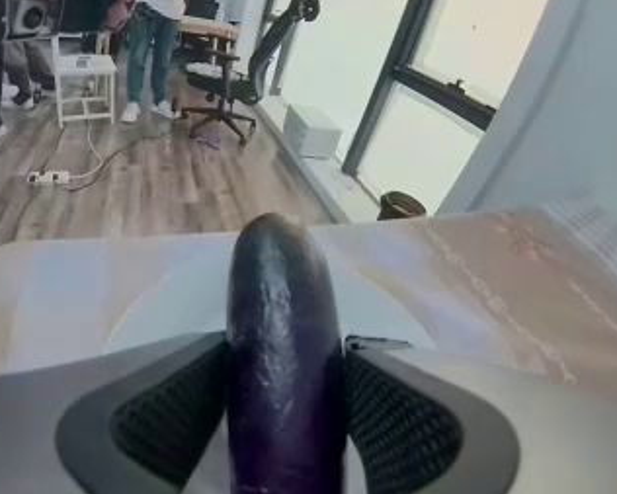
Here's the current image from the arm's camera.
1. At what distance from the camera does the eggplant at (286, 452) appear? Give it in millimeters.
93mm
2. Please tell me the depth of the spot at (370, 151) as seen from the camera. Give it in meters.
2.042m
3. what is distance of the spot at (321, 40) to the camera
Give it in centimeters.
227.9cm
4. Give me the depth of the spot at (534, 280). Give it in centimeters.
26.3cm
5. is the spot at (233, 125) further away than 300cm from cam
No
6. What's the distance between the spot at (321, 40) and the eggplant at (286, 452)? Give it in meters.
2.933m
